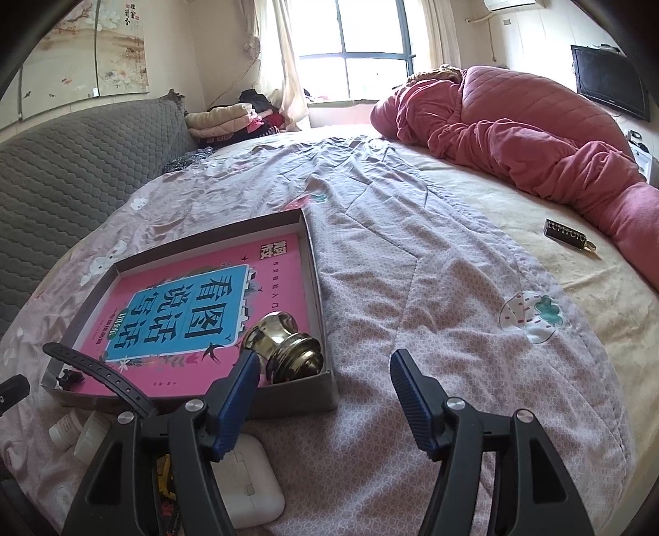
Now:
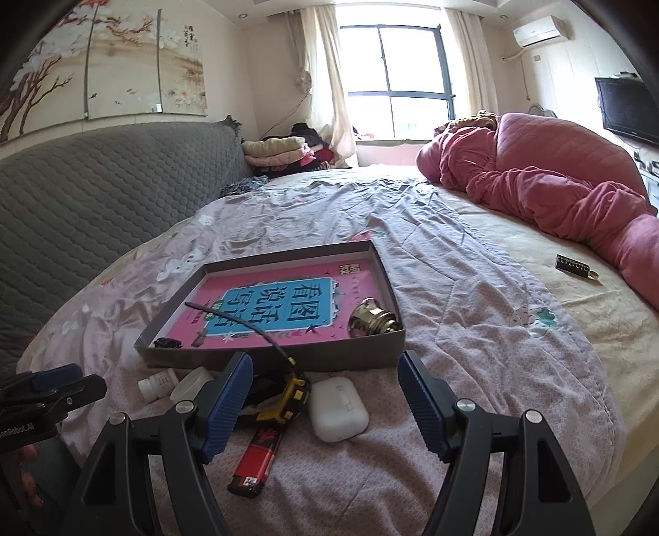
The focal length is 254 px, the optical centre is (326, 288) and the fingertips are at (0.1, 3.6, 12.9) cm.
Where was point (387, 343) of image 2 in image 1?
[305, 387]
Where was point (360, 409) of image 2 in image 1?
[268, 491]
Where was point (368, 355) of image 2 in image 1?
[278, 405]
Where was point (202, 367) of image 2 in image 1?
[94, 412]
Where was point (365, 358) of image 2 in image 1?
[275, 407]
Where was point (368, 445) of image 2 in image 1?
out of view
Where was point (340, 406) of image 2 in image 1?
[237, 487]
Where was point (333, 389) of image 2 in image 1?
[230, 459]
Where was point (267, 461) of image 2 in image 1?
out of view
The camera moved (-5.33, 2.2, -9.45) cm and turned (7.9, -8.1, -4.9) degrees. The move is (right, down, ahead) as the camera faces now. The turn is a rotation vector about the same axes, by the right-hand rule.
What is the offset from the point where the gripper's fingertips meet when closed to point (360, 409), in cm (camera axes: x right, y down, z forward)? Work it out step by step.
In image 1: (268, 491)
Lens distortion: too large to triangulate
Depth by eye ≈ 18.0 cm
Right of the camera ≈ 2.6 cm
Down from the camera ≈ 9.4 cm
From the fingertips = (right, down, depth) - fingertips = (2.6, 9.4, 18.0) - (0.1, 3.6, 12.9) = (2.5, 5.8, 5.1) cm
Between the fingers? no
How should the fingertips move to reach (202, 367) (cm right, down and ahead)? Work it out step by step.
In image 1: (94, 412)
Lens distortion: too large to triangulate
Depth by eye ≈ 22.2 cm
Right of the camera ≈ -12.4 cm
Down from the camera ≈ 7.9 cm
From the fingertips = (right, down, depth) - fingertips = (-12.4, 7.9, 22.2) - (0.1, 3.6, 12.9) = (-12.5, 4.3, 9.3) cm
Between the fingers? no
